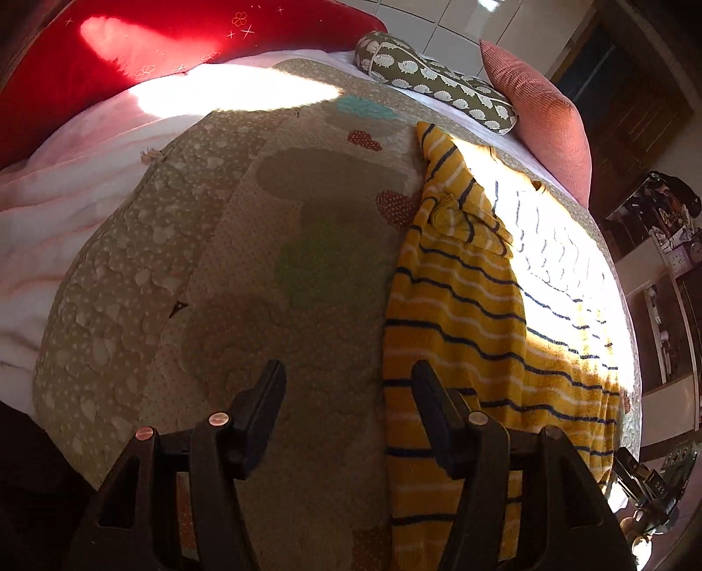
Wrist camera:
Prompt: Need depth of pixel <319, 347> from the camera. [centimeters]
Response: 16.0 cm

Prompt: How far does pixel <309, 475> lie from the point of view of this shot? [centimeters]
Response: 11.8 cm

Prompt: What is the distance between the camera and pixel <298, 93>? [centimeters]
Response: 30.0 cm

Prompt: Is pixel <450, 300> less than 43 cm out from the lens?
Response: Yes

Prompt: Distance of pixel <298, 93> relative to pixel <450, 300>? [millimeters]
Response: 342 mm

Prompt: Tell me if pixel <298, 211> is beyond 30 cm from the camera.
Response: No

